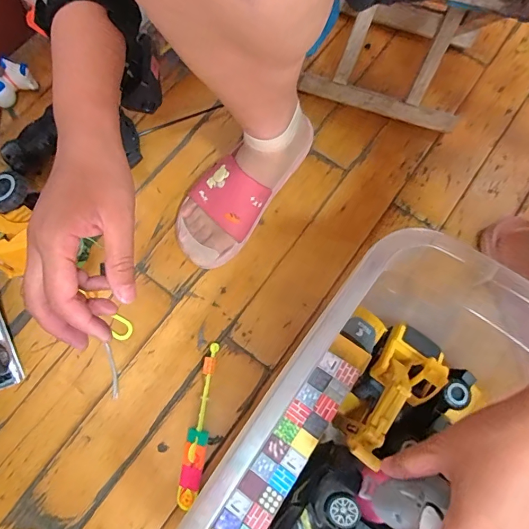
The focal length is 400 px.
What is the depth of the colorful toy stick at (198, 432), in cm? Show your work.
Edges: (216, 342), (183, 511)
Actual size ~ 21.1 cm
Apparent size = sqrt((216 - 183)**2 + (511 - 342)**2) = 172 px
Distance = focal length * actual size / apparent size = 400 * 21.1 / 172 = 49.1 cm
